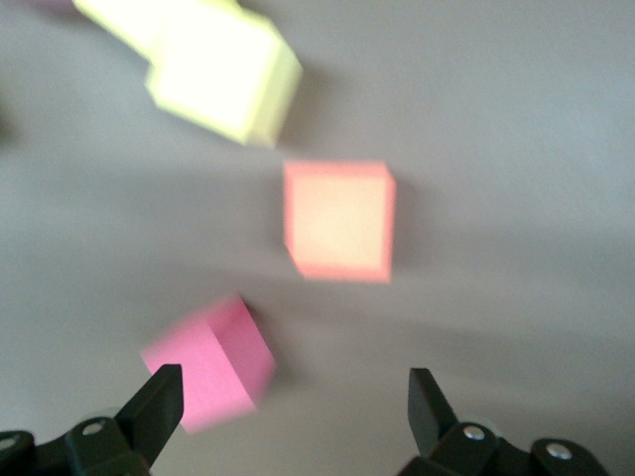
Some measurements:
Input: After trading the spots of the yellow block at (225, 73) and the orange block at (338, 203), which way would the orange block at (338, 203) have moved in the picture, left or right?
Output: left
Input: As a diptych made by cutting this image in two, which panel shows the pink block at (221, 351), left or right?
Output: left
Input: If a detector's box for the orange block at (338, 203) landed squarely on the yellow block at (225, 73), is the box displaced to the right or left of where it belongs?
Output: left
Input: Sorting the image centre and the pink block at (221, 351) by x descending, which comes first, the centre or the object?
Output: the centre
